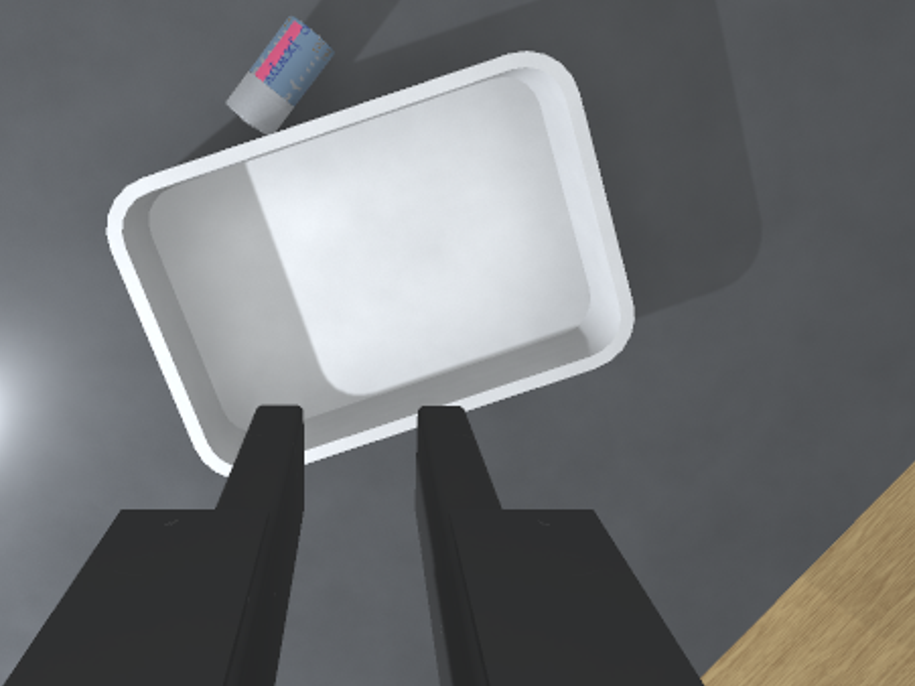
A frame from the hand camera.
Q1. Find the gripper displacement, left-right and up-down in the camera view, that aligns it with the tray at (380, 260). [cm] Tell me briefly.
A1. Move 0.9 centimeters to the right and 0.1 centimeters up to align with the tray at (380, 260).

Q2. State whether the battery at (280, 76) appears left or right of the gripper. Tell me briefly.
A2. Left, as far as I can tell.

Q3. Question for the scene: gripper goes 10 centimeters ahead in its facing direction — is the tray at (380, 260) still beyond it? (yes/no)
A3. Yes

Q4. What's the vertical misalignment between the gripper heading and the battery at (280, 76), seen in the wrist cam? [cm] Tell me briefly.
A4. About 9.0 centimeters up.

Q5. The battery at (280, 76) — how far ahead of the fingertips along the approach axis? [cm] Tell me briefly.
A5. That'd be 17.0 centimeters.

